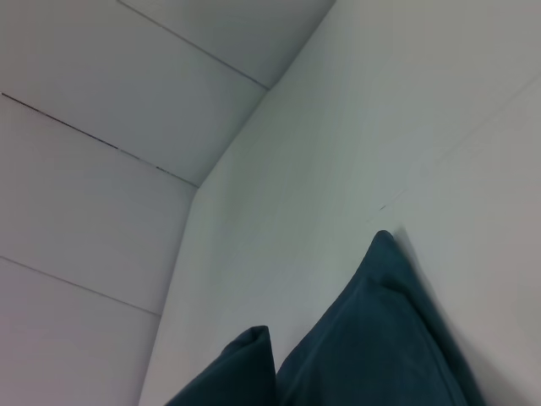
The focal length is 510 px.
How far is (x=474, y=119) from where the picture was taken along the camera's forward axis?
42.6cm

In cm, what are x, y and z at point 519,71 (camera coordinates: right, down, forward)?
(18.9, -10.4, 40.2)

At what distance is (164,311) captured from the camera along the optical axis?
3.685 feet

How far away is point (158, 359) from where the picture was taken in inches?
39.22

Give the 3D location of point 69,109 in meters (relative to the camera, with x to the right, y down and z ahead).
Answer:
(-0.481, -0.224, 1.207)

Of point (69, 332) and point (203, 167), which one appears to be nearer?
point (69, 332)

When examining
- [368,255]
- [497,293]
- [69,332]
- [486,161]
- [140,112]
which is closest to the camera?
[497,293]

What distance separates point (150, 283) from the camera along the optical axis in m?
1.17

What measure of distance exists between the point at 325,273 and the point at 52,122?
3.111ft

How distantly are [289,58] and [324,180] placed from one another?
0.50m

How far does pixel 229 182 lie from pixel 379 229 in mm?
660

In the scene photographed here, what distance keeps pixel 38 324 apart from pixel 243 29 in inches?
27.63

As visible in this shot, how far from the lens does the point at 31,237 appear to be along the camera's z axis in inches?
42.41

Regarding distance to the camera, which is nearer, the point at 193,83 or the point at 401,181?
the point at 401,181

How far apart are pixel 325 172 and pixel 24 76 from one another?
2.707 ft

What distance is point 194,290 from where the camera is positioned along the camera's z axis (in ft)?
3.19

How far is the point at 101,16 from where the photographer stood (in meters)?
1.03

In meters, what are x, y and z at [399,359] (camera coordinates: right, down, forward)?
(0.086, 0.107, 0.358)

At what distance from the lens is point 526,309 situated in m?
0.30

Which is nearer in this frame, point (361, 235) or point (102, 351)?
point (361, 235)

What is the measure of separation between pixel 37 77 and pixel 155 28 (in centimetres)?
31.4

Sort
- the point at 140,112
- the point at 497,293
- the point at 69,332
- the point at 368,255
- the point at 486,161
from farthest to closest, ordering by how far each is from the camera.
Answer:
1. the point at 140,112
2. the point at 69,332
3. the point at 368,255
4. the point at 486,161
5. the point at 497,293

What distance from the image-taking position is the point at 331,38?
2.911 ft
